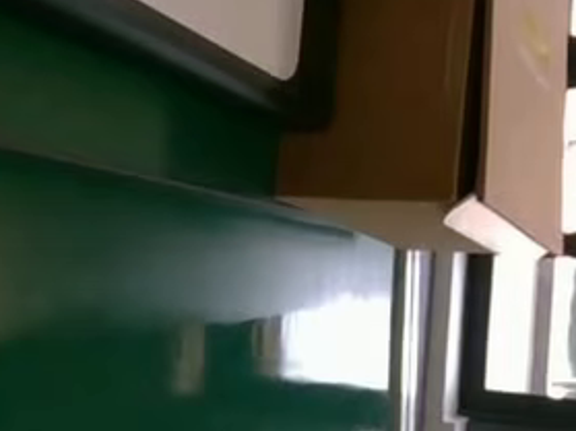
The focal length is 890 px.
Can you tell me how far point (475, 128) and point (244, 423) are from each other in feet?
0.793

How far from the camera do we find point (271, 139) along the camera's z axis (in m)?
0.543

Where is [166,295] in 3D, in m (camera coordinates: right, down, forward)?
(-0.067, 0.045, 0.498)

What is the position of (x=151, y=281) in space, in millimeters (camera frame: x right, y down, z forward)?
(-73, 37, 487)

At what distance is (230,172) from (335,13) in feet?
0.380

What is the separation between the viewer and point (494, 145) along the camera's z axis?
513 mm

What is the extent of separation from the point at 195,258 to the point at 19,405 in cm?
15.1

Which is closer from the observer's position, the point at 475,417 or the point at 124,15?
the point at 124,15

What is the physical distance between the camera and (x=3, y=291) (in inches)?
15.31

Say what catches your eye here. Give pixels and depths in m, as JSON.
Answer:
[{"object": "package", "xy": [469, 19], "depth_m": 0.510}]

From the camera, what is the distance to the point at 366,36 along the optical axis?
533 millimetres

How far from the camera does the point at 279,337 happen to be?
2.037ft

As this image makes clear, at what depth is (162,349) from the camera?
49.6 centimetres

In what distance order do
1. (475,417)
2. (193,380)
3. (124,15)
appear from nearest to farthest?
(124,15) → (193,380) → (475,417)

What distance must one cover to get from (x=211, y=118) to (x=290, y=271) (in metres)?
0.173

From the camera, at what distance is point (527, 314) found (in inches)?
115.04

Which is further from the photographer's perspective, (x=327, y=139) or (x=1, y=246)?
(x=327, y=139)

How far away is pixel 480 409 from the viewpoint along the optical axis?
9.598 ft
